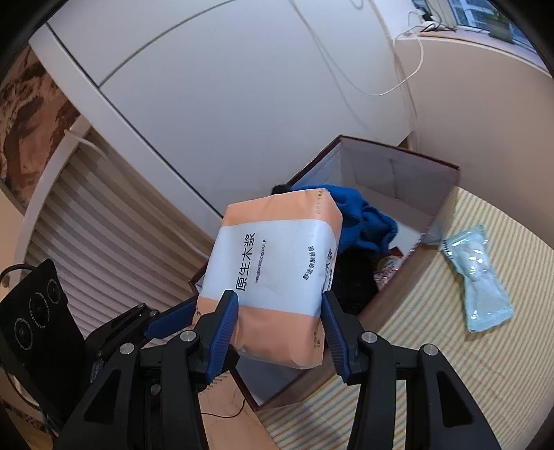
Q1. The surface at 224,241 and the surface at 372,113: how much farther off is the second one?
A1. Approx. 26.0 cm

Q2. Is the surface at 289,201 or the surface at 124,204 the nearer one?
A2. The surface at 289,201

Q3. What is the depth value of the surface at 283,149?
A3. Approx. 35.8 cm

